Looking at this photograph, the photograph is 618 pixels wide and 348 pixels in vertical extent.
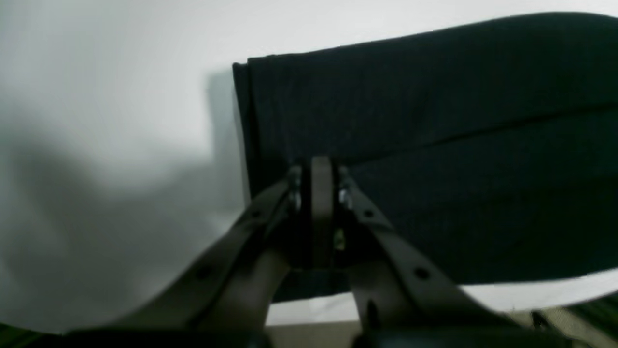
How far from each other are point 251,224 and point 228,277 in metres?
0.02

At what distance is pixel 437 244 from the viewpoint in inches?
6.64

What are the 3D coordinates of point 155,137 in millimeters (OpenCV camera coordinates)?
(-119, -29, 196)

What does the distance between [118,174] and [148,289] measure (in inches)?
3.60

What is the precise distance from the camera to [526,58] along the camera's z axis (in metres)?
0.18

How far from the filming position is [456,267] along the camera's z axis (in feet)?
0.56

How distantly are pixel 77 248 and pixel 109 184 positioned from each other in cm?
6.1

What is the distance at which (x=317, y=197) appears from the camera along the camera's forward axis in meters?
0.10

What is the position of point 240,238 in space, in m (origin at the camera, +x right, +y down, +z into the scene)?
(-0.021, 0.017, 0.074)

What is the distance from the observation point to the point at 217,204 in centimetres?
19.1

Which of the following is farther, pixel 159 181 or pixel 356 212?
pixel 159 181

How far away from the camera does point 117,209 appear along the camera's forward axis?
20.3cm

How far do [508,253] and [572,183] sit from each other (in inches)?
2.30

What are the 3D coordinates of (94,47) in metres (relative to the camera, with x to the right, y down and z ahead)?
(-0.170, -0.100, 0.200)

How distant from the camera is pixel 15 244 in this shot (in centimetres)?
21.6

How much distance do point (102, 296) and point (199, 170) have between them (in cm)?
13.3

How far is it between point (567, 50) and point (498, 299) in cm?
17.3

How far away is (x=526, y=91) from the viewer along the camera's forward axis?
0.570 ft

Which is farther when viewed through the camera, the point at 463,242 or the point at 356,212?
the point at 463,242

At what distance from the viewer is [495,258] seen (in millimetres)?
170

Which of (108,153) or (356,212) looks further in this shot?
(108,153)
